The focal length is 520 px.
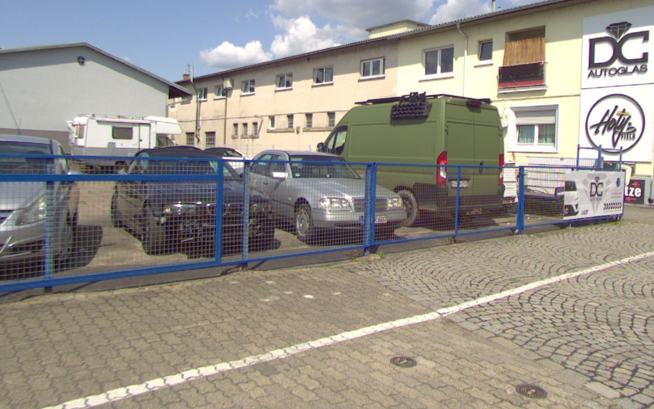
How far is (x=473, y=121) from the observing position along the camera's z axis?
10.1m

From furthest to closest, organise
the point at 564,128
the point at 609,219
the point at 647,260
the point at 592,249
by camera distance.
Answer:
the point at 564,128, the point at 609,219, the point at 592,249, the point at 647,260

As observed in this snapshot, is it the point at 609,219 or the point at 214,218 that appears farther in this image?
the point at 609,219

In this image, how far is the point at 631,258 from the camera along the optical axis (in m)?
7.73

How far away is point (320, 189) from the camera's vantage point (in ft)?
26.2

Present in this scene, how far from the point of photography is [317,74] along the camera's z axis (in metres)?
36.7

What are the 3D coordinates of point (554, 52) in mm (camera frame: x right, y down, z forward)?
(8723, -5581, 19290)

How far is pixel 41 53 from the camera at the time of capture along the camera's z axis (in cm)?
2980

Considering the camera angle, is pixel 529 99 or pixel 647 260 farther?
pixel 529 99

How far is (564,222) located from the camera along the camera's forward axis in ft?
38.5

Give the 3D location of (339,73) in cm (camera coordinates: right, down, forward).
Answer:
(74, -716, 2934)

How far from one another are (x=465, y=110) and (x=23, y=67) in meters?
28.2

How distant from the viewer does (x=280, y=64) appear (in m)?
34.1

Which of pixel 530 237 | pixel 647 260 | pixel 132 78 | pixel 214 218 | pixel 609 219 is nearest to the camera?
pixel 214 218

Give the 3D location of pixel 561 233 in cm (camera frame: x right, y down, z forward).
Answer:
(458, 54, 1008)

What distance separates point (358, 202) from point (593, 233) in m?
5.26

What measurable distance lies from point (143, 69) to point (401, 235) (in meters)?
28.4

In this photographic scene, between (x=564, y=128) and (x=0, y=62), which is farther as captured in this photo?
(x=0, y=62)

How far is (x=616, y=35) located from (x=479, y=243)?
523 inches

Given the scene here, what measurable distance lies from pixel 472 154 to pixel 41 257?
754 centimetres

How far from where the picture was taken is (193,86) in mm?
42862

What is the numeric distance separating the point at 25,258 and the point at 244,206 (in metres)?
2.49

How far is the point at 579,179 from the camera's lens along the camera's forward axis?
433 inches
